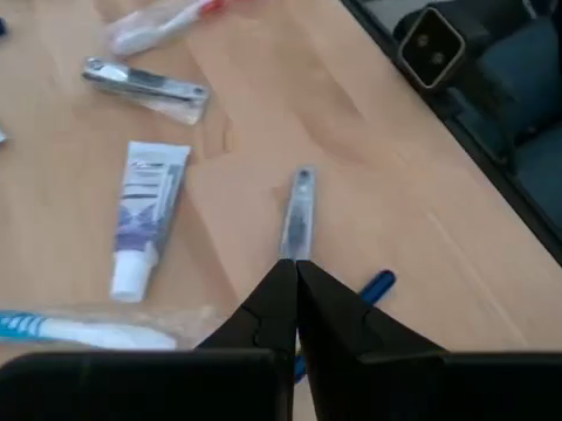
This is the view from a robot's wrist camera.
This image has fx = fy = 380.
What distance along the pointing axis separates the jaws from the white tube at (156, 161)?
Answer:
0.124 m.
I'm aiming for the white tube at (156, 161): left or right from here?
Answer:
Left.
